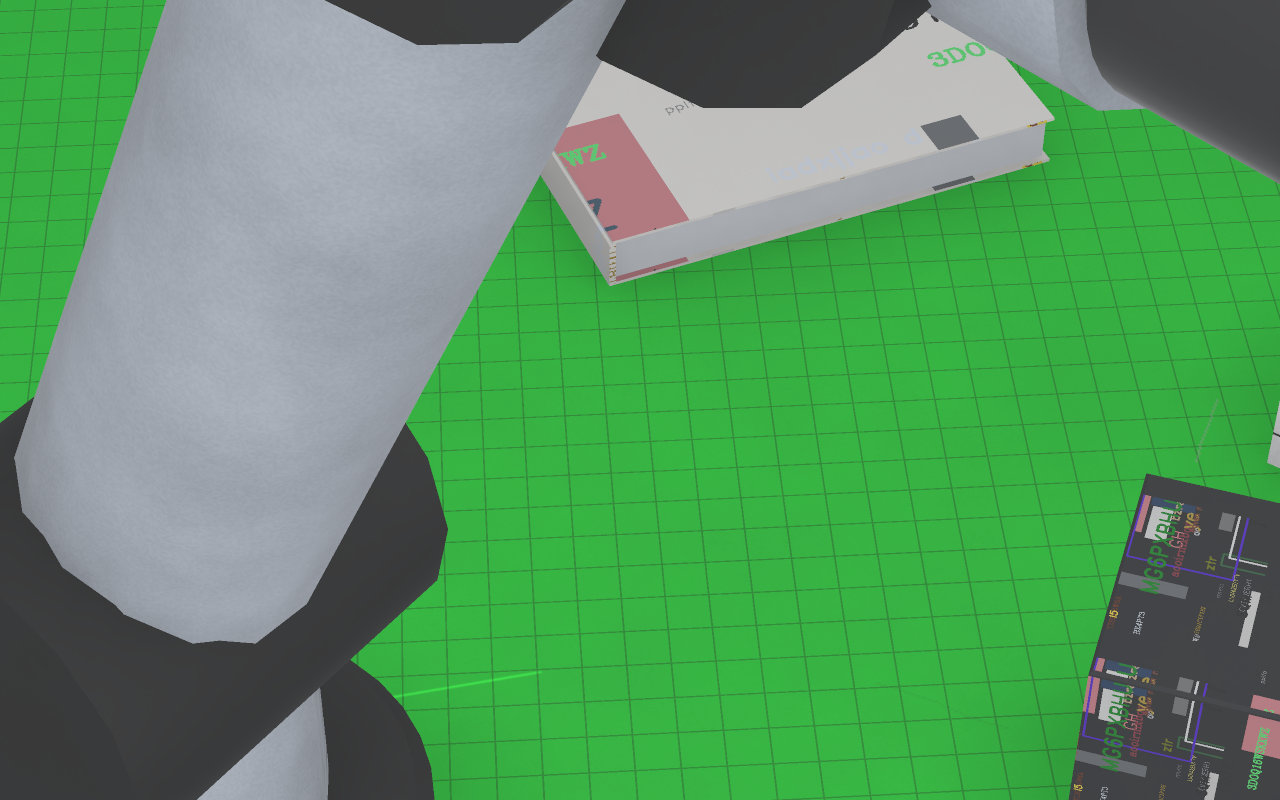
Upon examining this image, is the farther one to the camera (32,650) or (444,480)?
(444,480)

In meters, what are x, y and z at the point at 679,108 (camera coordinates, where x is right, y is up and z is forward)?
(0.011, 0.085, 0.895)

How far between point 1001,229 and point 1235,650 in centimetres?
24.0

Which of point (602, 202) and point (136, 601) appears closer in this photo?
point (136, 601)

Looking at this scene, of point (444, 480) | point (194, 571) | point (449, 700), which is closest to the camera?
point (194, 571)

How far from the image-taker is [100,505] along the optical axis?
56.1cm

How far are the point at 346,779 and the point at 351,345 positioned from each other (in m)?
0.216

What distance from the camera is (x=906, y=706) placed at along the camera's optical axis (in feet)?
2.477

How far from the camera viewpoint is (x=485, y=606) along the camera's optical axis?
0.778 m

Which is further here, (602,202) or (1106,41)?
(602,202)

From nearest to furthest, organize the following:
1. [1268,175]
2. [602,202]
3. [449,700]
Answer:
1. [1268,175]
2. [449,700]
3. [602,202]

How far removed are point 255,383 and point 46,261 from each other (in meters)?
0.377

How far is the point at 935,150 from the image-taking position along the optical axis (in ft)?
2.891

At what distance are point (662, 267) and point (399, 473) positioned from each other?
0.827ft

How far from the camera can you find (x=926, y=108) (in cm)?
89.5

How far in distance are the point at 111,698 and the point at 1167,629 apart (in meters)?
0.233

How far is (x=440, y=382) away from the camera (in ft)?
2.744

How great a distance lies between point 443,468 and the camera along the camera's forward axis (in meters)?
0.813

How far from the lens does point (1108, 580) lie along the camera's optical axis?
78.5 cm

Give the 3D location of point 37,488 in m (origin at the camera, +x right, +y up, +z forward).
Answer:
(-0.113, -0.017, 0.580)

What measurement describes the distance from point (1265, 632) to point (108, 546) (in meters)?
0.257

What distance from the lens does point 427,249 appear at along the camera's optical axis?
0.480 metres

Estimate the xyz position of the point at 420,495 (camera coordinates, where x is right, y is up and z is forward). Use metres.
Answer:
(-0.045, -0.020, 0.634)
